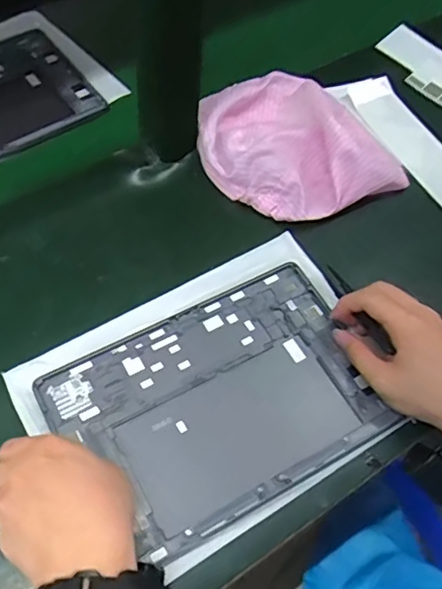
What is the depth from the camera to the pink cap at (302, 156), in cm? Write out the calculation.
Opposite edges: (200, 163), (400, 163)
Actual size across the view ~ 20.9 cm
Size in the image = 400 - 200 = 200 px
Focal length ~ 560 px
Depth = focal length * actual size / size in the image = 560 * 20.9 / 200 = 58.5 cm
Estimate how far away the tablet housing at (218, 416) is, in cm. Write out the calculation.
Opposite edges: (49, 428), (304, 276)
Actual size across the view ~ 24.1 cm
Size in the image = sqrt((304 - 49)**2 + (428 - 276)**2) = 297 px
Depth = focal length * actual size / size in the image = 560 * 24.1 / 297 = 45.4 cm
